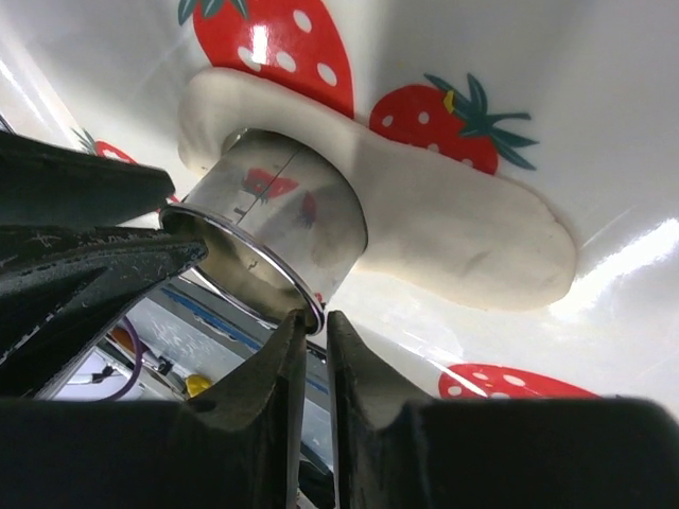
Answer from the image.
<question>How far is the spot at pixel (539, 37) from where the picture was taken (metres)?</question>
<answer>0.080 metres.</answer>
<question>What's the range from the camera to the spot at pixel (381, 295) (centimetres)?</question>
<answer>18.3 centimetres.</answer>
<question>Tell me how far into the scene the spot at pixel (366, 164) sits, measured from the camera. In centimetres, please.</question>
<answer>12.4 centimetres.</answer>
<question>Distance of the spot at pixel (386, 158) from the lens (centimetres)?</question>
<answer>11.9 centimetres.</answer>
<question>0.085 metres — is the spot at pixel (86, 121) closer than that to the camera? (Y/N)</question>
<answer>N.</answer>
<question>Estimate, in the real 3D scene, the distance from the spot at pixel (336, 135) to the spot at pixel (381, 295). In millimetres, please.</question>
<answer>81 millimetres.</answer>
